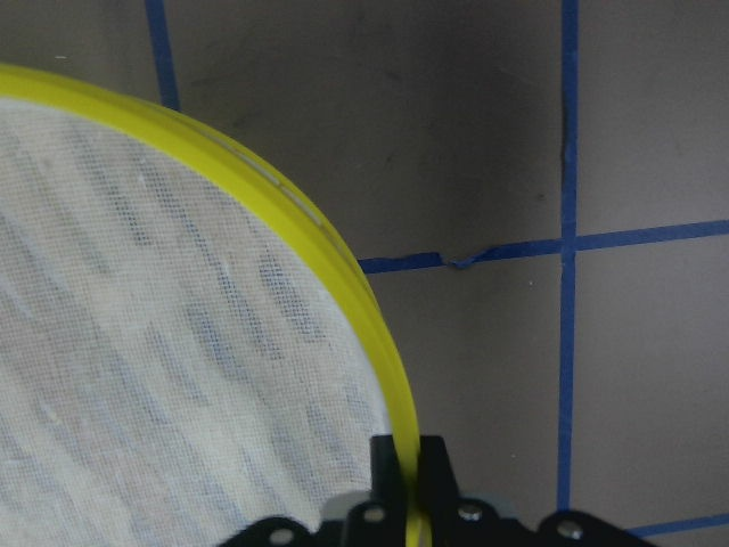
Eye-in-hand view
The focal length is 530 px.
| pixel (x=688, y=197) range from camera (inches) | 13.6 |
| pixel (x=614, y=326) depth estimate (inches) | 14.3 |
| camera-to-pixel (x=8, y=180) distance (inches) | 5.8 |
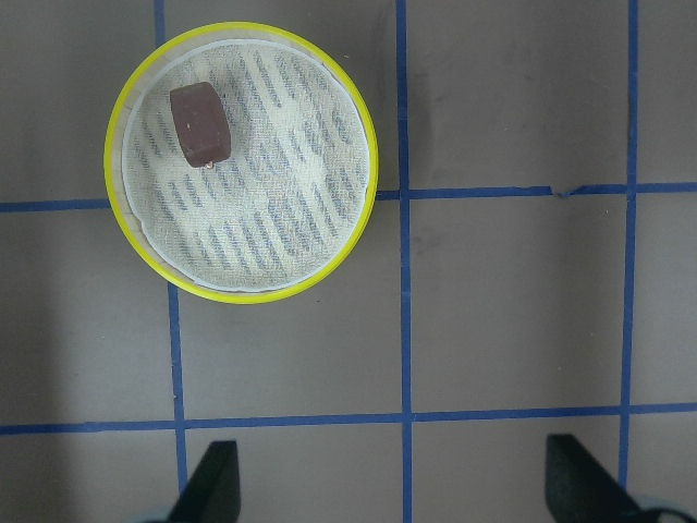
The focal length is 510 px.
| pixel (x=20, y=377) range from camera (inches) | 21.2 |
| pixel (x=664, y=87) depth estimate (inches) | 20.3 |
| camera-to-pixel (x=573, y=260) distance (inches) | 20.9 |
